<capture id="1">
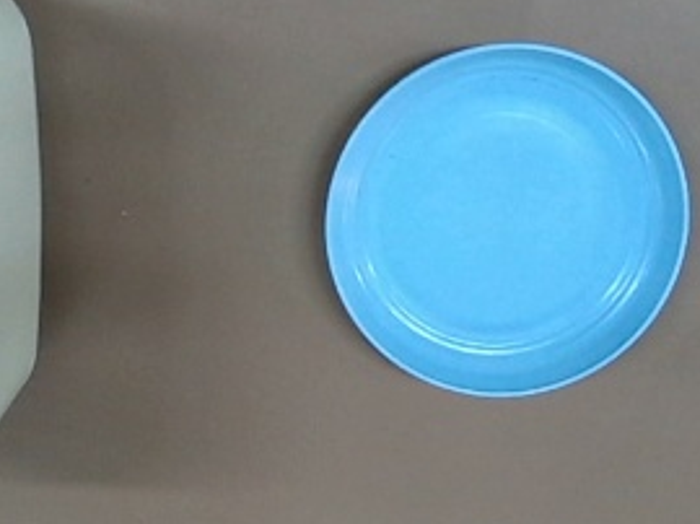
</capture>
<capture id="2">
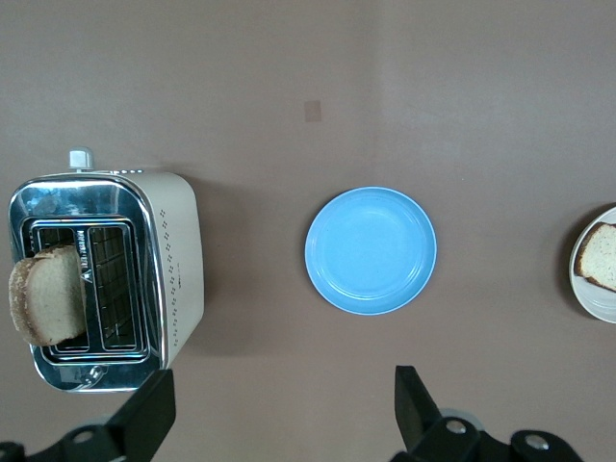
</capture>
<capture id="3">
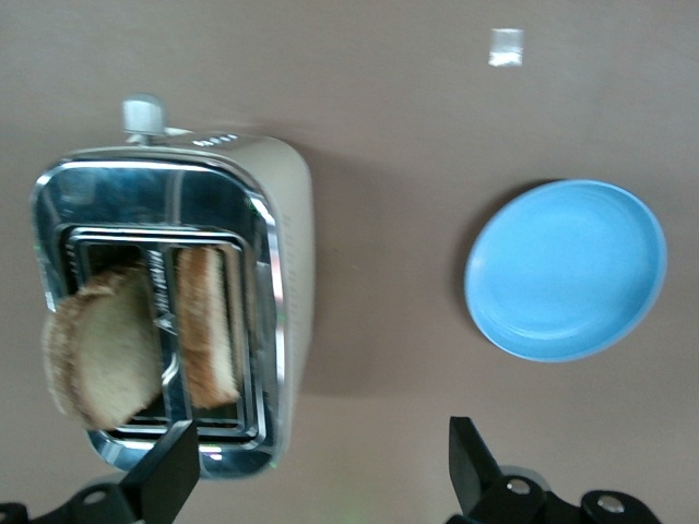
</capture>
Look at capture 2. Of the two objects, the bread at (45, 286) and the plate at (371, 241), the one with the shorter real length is the bread.
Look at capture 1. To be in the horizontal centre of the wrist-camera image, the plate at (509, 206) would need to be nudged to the left.
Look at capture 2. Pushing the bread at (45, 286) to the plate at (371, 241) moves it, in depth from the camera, farther
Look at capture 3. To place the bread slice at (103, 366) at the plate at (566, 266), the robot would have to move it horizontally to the right in the image.
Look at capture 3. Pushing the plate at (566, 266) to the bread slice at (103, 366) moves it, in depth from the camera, closer
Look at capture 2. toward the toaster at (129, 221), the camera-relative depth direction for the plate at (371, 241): closer
